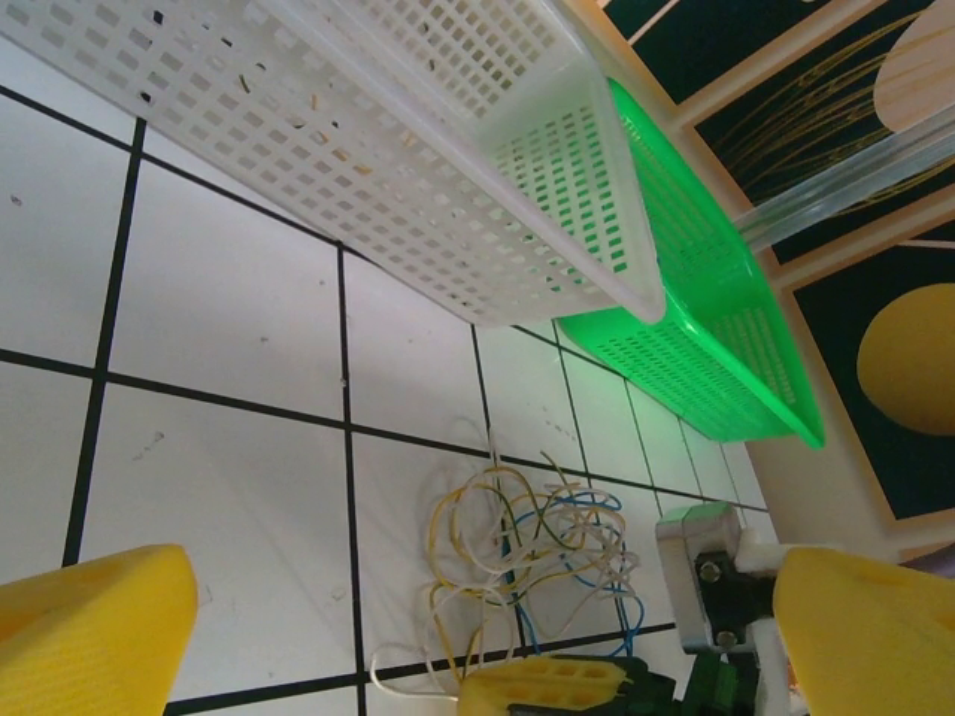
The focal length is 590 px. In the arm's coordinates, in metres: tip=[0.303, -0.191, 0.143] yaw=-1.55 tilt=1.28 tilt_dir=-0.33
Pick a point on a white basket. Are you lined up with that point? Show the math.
White basket: at (382, 118)
Spot straight below the gripper: (125, 677)
Offset right in the image ≈ -0.010 m, ignoring height (the point only appears right of the landing spot because of the viewpoint)
Offset up in the image ≈ 0.168 m
Image right, in the arm's axes = (cos(yaw), sin(yaw)) = (cos(-1.55), sin(-1.55)) = (0.021, -1.000)
Image up, in the arm's axes = (-sin(yaw), cos(yaw)) = (1.000, 0.021)
Move = offset right × image right + offset up × image up = -0.010 × (0.021, -1.000) + 0.168 × (1.000, 0.021) = (0.168, 0.014) m
New position = tip + move = (0.303, -0.191) + (0.168, 0.014) = (0.471, -0.177) m
Distance to move = √(0.168² + 0.014²) = 0.169 m
Lined up (within 0.02 m)? 0.169 ≥ 0.02, so no
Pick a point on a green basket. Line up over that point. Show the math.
Green basket: at (721, 361)
Spot straight below the gripper: (125, 677)
Offset right in the image ≈ 0.292 m
Offset up in the image ≈ 0.228 m
Image right, in the arm's axes = (cos(yaw), sin(yaw)) = (cos(-1.55), sin(-1.55)) = (0.021, -1.000)
Image up, in the arm's axes = (-sin(yaw), cos(yaw)) = (1.000, 0.021)
Move = offset right × image right + offset up × image up = 0.292 × (0.021, -1.000) + 0.228 × (1.000, 0.021) = (0.234, -0.287) m
New position = tip + move = (0.303, -0.191) + (0.234, -0.287) = (0.537, -0.478) m
Distance to move = √(0.234² + (-0.287)²) = 0.370 m
Lined up before moving (within 0.02 m)? 0.370 ≥ 0.02, so no
